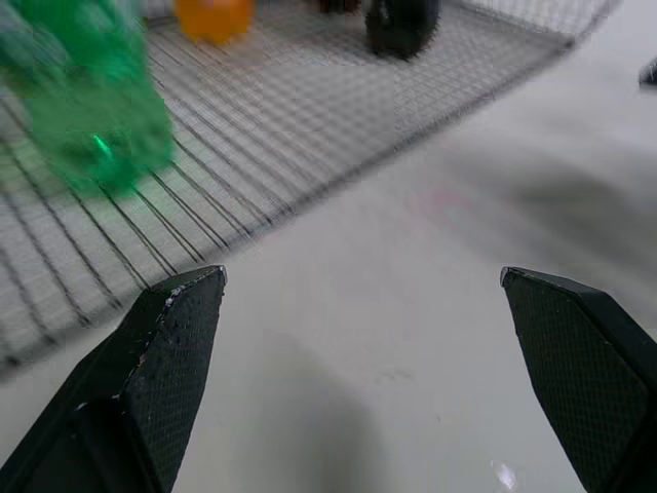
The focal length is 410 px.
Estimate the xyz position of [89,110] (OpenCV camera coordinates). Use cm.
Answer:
(-10.4, -6.0, 17.4)

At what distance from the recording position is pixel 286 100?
0.915 feet

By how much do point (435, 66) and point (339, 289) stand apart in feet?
0.789

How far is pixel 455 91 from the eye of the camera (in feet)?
0.983

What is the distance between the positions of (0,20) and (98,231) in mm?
88

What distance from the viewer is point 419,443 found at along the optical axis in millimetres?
130

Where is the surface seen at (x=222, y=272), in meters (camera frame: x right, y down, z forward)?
(-0.027, 0.006, 0.102)

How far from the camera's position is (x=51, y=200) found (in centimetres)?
20.3

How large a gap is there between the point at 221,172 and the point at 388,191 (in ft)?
0.305

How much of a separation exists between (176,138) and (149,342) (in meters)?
0.208

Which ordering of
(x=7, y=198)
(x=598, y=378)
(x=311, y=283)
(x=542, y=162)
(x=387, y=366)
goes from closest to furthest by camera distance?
(x=598, y=378) → (x=387, y=366) → (x=311, y=283) → (x=7, y=198) → (x=542, y=162)

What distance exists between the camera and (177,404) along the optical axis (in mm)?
71

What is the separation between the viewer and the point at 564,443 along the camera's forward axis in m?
0.076

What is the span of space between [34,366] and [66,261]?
0.170ft

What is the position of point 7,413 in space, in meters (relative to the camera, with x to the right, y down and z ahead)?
(-0.104, 0.053, 0.130)

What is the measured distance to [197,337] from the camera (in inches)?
3.28

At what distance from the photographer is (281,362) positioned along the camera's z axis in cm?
14.7

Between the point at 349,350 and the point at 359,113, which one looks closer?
the point at 349,350

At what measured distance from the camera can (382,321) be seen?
0.531ft

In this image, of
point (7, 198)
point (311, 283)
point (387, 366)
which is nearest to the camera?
point (387, 366)

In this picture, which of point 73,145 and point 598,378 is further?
point 73,145

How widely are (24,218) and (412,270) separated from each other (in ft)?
0.614

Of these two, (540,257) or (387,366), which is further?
(540,257)
